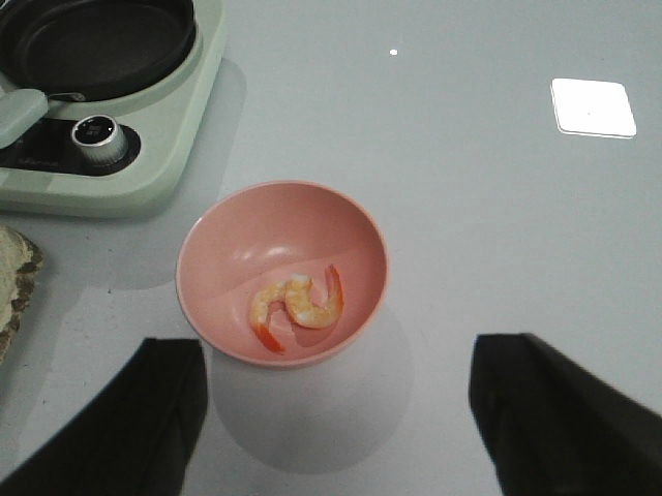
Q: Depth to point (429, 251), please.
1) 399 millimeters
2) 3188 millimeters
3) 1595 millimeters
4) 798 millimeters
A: 1) 399 millimeters
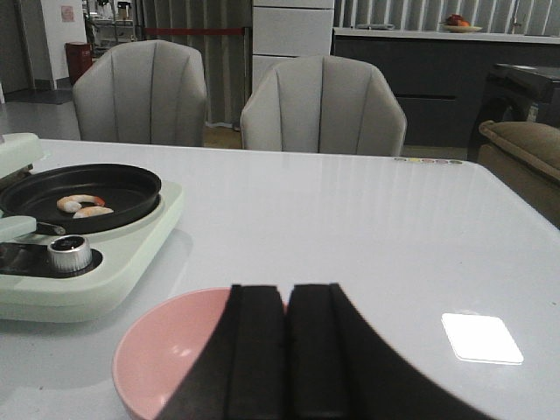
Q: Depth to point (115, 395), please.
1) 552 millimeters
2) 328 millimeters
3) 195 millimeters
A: 2) 328 millimeters
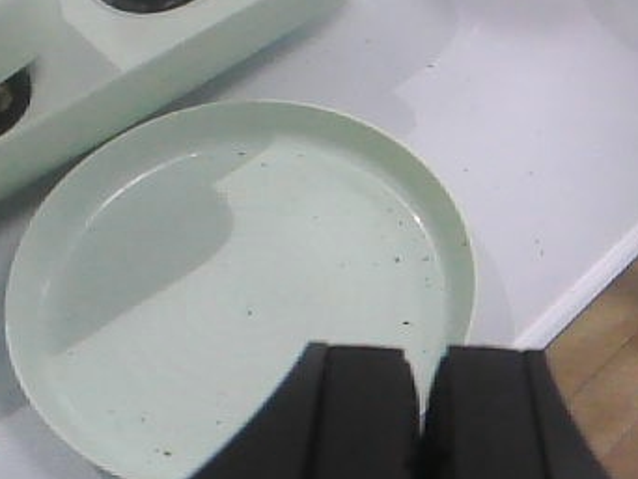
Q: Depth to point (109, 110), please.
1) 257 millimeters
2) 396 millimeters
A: 2) 396 millimeters
